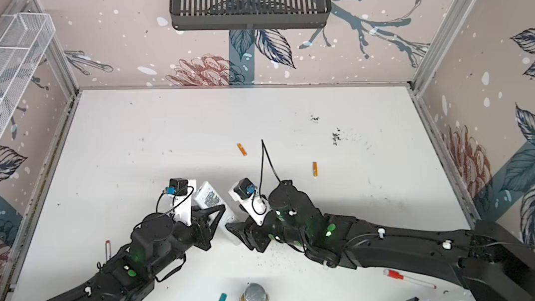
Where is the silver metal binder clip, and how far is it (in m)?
(254, 298), 0.707 m
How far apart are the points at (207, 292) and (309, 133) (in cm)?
54.1
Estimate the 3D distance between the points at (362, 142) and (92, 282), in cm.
83.5
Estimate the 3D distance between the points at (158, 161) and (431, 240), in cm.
74.5
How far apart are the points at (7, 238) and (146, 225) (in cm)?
53.5
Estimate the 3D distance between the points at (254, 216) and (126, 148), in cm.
53.3
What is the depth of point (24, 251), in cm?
90.1
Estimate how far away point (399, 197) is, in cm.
95.6
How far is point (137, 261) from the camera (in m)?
0.636
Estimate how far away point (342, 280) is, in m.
0.837
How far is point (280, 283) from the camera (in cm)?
83.9
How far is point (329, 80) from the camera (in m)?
1.288
